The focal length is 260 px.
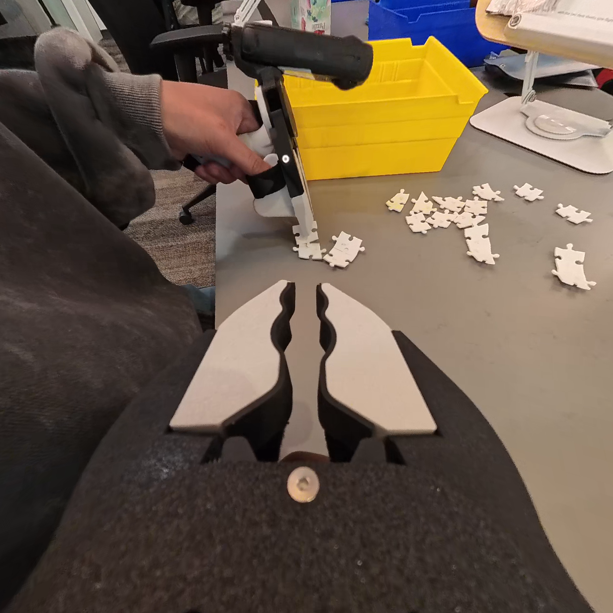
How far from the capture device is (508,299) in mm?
268

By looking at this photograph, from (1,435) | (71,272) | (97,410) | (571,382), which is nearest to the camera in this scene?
(1,435)

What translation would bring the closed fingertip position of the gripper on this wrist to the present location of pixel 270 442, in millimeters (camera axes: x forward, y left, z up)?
(63, 28, -119)

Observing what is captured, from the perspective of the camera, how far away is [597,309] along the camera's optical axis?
25.7cm

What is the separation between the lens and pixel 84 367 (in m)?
0.154

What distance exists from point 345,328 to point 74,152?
288 mm

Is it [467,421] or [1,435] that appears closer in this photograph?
[467,421]

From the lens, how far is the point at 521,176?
1.232 ft

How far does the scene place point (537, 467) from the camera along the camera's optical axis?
19.1 centimetres

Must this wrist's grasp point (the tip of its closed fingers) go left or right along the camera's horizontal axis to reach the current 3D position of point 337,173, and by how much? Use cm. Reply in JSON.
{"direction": "right", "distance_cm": 4.7}

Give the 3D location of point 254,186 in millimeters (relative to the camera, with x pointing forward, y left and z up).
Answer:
(263, 53, 122)

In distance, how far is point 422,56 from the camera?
42.1 centimetres

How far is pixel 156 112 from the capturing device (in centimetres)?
21.8

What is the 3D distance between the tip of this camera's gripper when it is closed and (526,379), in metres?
0.223

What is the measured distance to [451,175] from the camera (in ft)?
1.261

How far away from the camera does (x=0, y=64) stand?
2693 mm

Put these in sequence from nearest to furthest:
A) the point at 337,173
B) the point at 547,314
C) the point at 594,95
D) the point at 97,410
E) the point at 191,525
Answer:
the point at 191,525 < the point at 97,410 < the point at 547,314 < the point at 337,173 < the point at 594,95

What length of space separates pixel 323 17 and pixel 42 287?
97.8 cm

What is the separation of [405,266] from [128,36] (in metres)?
1.082

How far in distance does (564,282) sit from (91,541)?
0.392 m

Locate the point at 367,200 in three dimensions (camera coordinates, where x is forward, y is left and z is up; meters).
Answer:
(0.362, -0.086, 0.149)

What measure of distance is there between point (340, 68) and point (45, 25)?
15.403 feet

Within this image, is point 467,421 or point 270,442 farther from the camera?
point 270,442

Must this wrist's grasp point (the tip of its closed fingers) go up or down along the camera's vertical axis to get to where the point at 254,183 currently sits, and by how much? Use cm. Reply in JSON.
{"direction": "up", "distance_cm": 11.5}

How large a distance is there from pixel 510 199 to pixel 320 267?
283 mm

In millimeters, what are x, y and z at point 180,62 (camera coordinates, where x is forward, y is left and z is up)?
(738, 361, 701)
